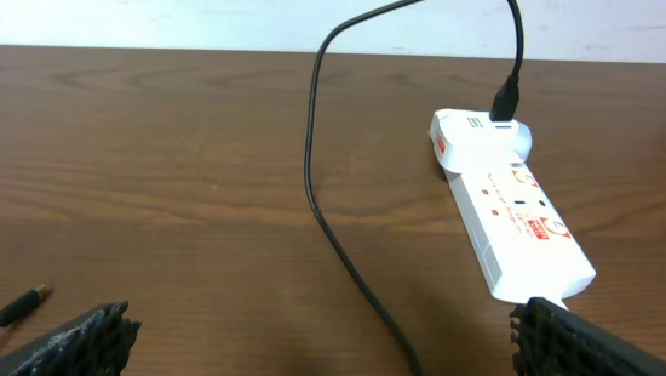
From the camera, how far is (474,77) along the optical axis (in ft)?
1.661

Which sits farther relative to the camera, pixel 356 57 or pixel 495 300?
pixel 356 57

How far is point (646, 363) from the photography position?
6.3cm

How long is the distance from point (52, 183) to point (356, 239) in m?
0.266

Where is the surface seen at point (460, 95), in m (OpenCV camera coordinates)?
(0.148, -0.108, 0.467)

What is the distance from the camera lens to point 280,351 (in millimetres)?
219

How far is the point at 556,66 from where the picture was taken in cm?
54.0

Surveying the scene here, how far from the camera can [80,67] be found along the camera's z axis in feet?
1.684

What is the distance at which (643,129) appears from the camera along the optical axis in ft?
1.385

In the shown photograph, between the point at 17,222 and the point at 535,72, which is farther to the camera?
the point at 535,72

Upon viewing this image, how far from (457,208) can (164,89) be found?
1.199 ft

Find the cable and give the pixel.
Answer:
[349, 263]

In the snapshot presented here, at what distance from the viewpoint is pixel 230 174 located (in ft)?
1.124

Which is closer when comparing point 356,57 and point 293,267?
point 293,267

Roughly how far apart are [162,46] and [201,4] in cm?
8.8

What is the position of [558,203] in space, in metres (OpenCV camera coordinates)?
(0.184, 0.013, 0.327)

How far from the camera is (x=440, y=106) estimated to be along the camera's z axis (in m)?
0.445

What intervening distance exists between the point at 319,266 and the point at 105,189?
0.198 meters
